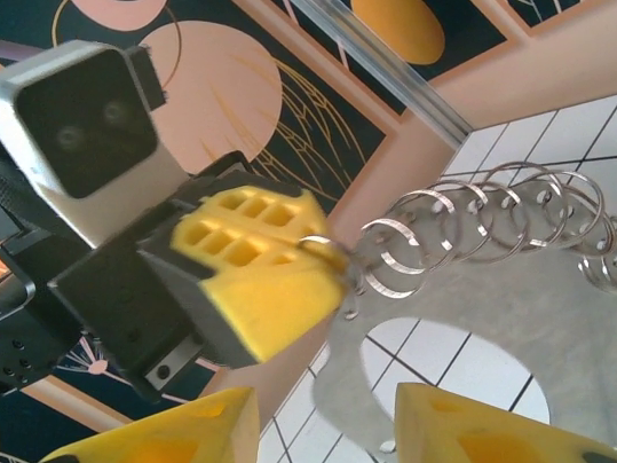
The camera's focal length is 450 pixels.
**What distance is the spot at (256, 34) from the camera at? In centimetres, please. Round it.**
76

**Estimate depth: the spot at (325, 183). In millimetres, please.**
808

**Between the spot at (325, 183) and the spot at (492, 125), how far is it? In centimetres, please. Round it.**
30

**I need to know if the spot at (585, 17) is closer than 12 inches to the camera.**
no

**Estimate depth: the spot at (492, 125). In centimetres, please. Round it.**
75

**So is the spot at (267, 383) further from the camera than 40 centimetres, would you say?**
yes

